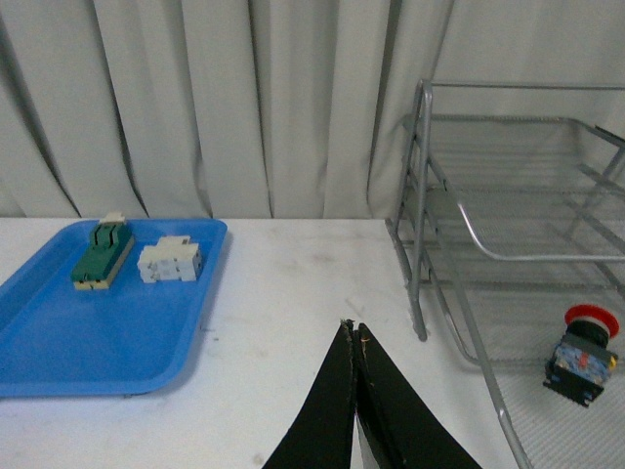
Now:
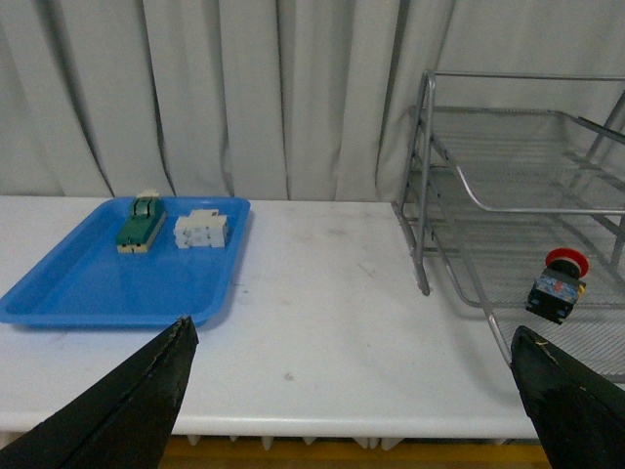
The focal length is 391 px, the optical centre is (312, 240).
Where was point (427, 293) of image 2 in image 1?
[423, 338]
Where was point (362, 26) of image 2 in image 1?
[348, 27]
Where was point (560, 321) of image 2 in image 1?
[586, 404]
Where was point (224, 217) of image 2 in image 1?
[195, 246]
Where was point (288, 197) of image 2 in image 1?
[271, 215]
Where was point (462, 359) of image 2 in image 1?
[464, 429]
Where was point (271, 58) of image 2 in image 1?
[245, 64]
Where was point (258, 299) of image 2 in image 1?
[229, 349]
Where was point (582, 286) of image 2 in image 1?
[613, 359]
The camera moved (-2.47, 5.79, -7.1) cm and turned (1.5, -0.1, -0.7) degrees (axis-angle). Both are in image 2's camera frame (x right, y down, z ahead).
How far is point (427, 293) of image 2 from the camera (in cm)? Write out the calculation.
Same point in image 1: (423, 338)
Lens distortion: small
With the camera's turn undone = (423, 338) rotated by (-1.5, 0.1, 0.7) degrees = (423, 350)
Shift in y = 350 - 293 = 57 px
Pixels from centre = 350 - 240 = 110 px
Depth = (focal length * move down - pixels from centre * move ahead) / shift = (391 * 5.79 - 110 * (-7.1)) / 57 = (2263.89 - (-781)) / 57 = 3044.89 / 57 = 53.4 cm
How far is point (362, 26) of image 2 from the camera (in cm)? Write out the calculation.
Same point in image 1: (348, 27)
Lens distortion: small
With the camera's turn undone = (348, 27) rotated by (-1.5, 0.1, 0.7) degrees = (351, 41)
Shift in y = 41 - 26 = 15 px
Pixels from centre = 41 - 240 = -199 px
Depth = (focal length * move down - pixels from centre * move ahead) / shift = (391 * 5.79 - (-199) * (-7.1)) / 15 = (2263.89 - 1412.9) / 15 = 850.99 / 15 = 56.7 cm
